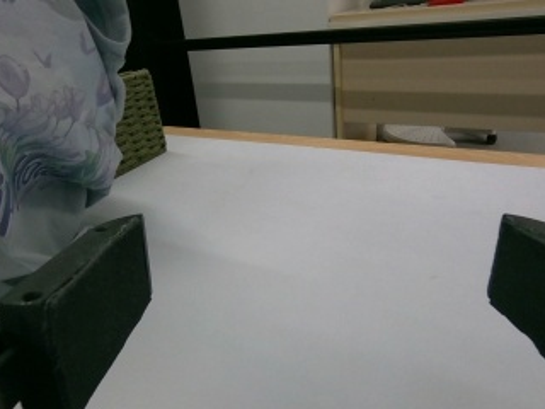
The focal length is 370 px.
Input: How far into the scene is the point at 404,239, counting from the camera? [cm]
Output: Estimated at 30.2 cm.
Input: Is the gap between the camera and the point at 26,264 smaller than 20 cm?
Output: Nope
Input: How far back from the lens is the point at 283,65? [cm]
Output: 160.3 cm or so.
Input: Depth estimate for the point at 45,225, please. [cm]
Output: Roughly 30.8 cm.
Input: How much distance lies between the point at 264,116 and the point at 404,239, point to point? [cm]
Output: About 152.4 cm.
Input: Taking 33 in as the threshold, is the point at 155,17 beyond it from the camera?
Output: Yep
